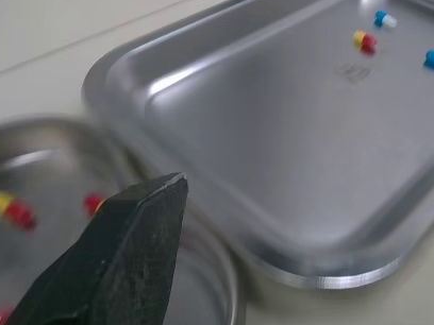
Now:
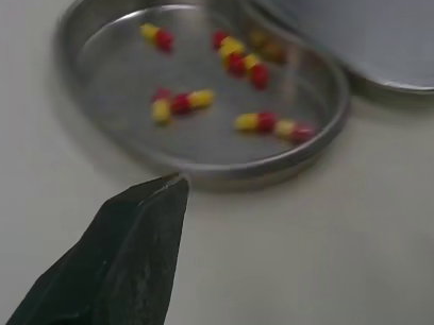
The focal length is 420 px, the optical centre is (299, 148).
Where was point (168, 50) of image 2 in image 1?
[26, 228]
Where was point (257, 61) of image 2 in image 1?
hidden
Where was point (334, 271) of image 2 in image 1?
out of view
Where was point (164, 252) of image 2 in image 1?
on the gripper
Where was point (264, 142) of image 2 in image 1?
out of view
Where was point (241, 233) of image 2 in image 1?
out of view
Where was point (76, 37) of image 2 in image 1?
out of view
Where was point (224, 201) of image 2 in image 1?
out of view
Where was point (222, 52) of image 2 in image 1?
hidden
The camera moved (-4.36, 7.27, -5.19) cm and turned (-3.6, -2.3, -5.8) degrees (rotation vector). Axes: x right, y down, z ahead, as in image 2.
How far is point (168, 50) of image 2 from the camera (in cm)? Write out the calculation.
Same point in image 1: (26, 228)
Lens distortion: too large to triangulate
Depth by eye ≈ 25.4 cm
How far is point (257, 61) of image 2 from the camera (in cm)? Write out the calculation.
Same point in image 1: hidden, so can't triangulate
Depth by eye ≈ 24.7 cm
